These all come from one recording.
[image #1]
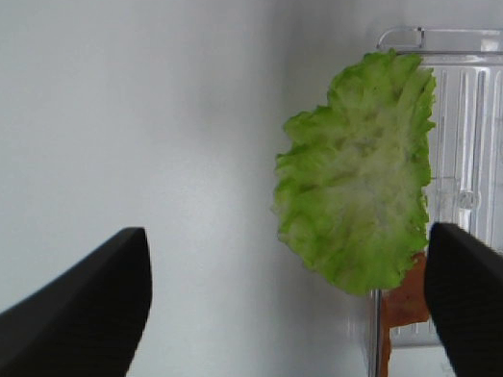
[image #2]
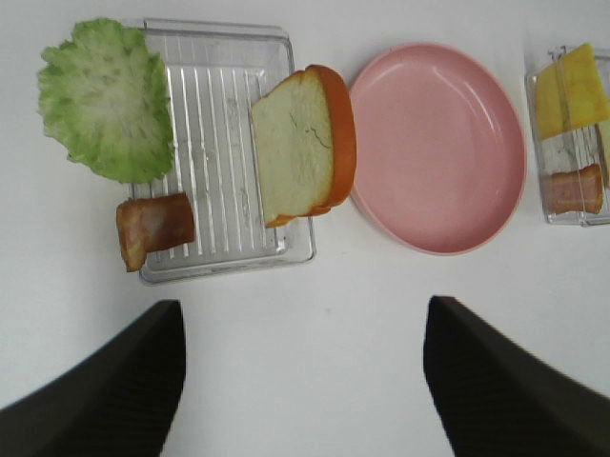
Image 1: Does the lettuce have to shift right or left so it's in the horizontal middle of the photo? left
